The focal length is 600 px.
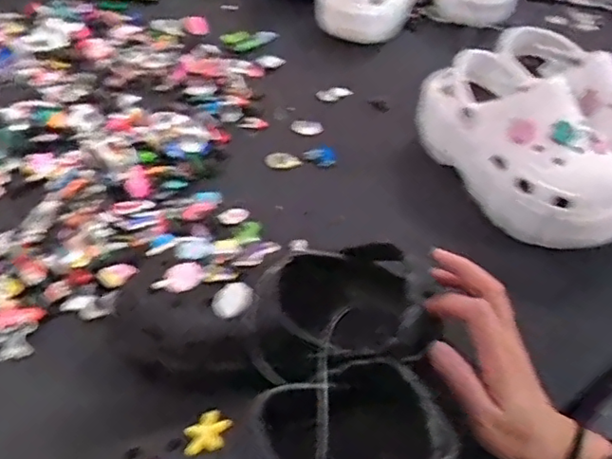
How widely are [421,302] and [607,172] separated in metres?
0.255

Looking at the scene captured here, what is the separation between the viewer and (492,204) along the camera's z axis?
1.861 ft

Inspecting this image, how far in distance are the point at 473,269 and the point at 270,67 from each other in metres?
0.461

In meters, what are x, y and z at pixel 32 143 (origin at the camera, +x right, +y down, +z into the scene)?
(-0.295, -0.093, 0.668)

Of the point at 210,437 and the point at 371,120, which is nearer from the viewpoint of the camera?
the point at 210,437

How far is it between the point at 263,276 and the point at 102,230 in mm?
215

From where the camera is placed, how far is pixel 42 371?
499 millimetres

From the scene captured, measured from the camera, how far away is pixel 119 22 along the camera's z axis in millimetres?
855

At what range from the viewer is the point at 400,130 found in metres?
0.700

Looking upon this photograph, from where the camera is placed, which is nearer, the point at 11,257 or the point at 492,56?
the point at 11,257

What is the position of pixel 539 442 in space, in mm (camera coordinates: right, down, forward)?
(160, 147, 402)

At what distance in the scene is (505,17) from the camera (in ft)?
2.841

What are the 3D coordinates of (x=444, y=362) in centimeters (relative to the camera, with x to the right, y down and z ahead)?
(9.6, 9.2, 40.8)

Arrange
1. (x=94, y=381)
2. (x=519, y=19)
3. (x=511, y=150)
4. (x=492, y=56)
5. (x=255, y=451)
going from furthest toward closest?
(x=519, y=19) > (x=492, y=56) > (x=511, y=150) > (x=94, y=381) > (x=255, y=451)

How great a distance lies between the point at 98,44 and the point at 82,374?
18.24 inches

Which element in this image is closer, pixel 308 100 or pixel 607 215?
pixel 607 215

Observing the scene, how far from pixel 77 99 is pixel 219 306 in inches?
16.76

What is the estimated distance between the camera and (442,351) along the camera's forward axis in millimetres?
410

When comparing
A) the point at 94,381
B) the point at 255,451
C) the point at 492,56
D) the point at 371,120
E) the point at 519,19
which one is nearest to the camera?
the point at 255,451

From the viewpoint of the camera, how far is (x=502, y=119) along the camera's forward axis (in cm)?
55.9

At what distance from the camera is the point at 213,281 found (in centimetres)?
43.3

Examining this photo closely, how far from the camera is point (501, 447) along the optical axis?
40.4 cm

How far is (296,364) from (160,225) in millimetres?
252
